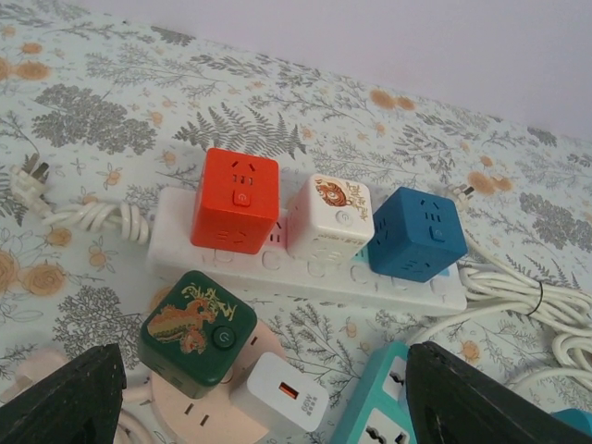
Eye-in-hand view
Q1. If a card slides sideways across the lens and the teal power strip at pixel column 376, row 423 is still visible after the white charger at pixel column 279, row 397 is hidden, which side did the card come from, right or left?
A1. Left

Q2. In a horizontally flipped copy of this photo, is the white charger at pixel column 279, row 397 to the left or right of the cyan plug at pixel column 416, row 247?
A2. Right

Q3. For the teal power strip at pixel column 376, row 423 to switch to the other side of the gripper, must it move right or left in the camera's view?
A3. Left

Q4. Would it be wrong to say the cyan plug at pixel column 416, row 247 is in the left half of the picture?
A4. Yes

